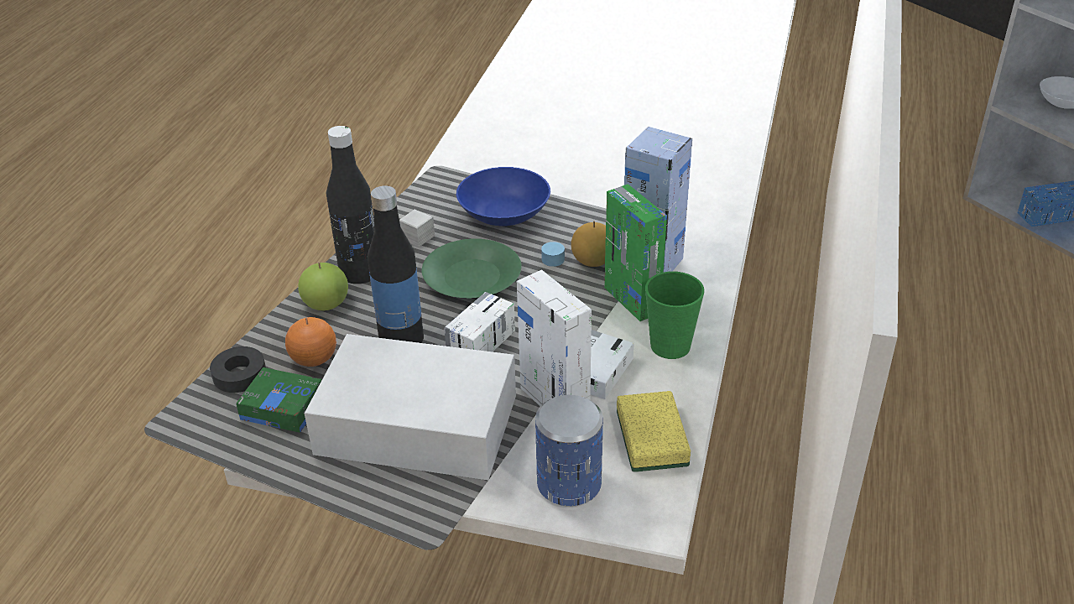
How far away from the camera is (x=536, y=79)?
2.063m

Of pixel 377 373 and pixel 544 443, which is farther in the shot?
pixel 377 373

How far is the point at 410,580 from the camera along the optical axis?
1.898 m

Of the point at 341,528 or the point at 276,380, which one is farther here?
the point at 341,528

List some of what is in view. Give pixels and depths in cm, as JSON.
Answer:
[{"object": "bottle", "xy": [393, 273], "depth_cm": 137.2}, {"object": "bowl", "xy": [503, 195], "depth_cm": 173.7}]

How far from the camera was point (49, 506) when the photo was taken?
2046mm

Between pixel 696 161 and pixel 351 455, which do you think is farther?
pixel 696 161

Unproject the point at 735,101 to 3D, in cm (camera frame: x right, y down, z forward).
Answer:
(35.7, -36.0, 198.0)

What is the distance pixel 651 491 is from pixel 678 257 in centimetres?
43.8

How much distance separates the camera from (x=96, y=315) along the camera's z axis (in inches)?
98.08

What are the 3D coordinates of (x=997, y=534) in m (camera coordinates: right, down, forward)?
(0.817, 0.414, 1.953)

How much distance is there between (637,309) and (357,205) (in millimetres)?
406

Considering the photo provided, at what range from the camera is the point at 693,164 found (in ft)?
5.953

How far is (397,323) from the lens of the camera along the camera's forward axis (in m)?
1.421

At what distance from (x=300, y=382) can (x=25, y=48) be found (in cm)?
279.2

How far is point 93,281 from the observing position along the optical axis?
2.594 m

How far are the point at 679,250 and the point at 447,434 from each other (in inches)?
20.00

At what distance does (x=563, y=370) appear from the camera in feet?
4.190
